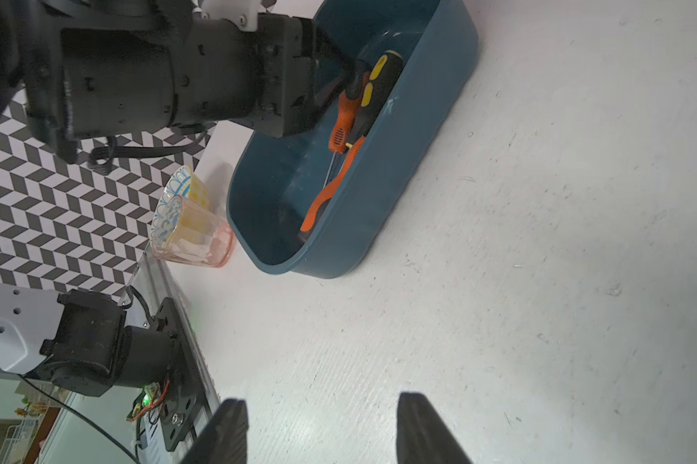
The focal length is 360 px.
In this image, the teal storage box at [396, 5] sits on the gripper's right.
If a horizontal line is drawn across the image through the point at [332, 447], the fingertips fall above it.
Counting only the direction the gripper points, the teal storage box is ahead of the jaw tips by 29.1 centimetres.
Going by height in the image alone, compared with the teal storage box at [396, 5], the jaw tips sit lower.
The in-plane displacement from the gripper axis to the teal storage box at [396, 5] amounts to 7.9 centimetres to the right and 8.9 centimetres up.
